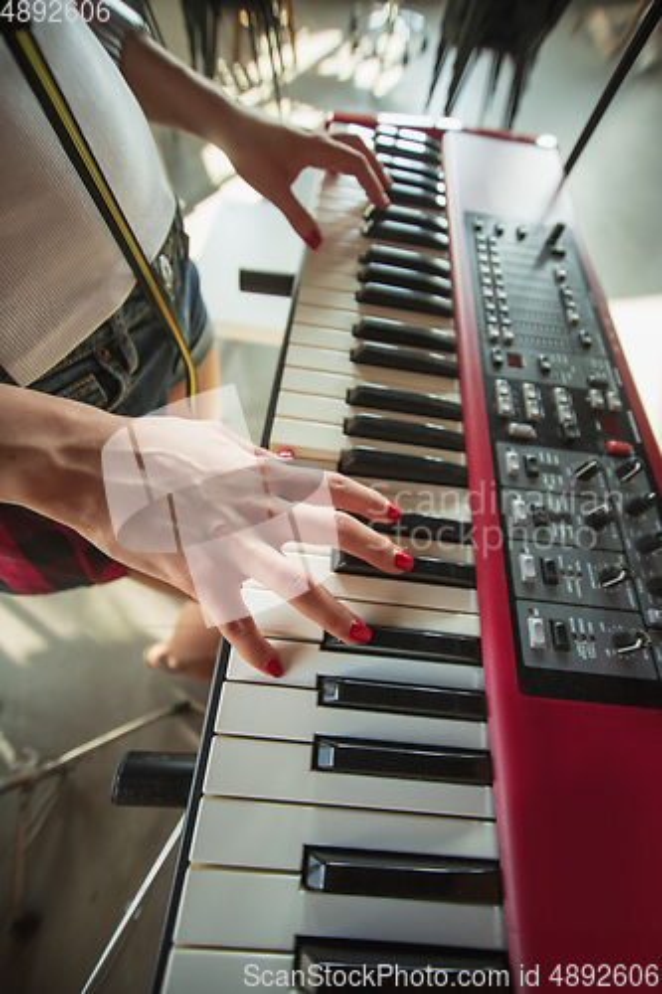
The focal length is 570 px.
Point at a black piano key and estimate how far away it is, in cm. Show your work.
Pixel: (402, 875)
Opposite edges: (303, 867), (499, 883)
Span in pixels = √((499 - 303)² + (883 - 867)²) = 197 px
True span ≈ 9.0 cm
Depth = focal length × true span / span in pixels = 570 × 9.0 / 197 = 26.0 cm
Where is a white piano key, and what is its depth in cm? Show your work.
Pixel: (319, 915)
Opposite edges: (183, 907), (501, 927)
Span in pixels = √((501 - 183)² + (927 - 907)²) = 319 px
True span ≈ 14.1 cm
Depth = focal length × true span / span in pixels = 570 × 14.1 / 319 = 25.2 cm
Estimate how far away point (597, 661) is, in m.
0.313
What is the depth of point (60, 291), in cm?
31.3
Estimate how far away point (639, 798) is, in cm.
27.8
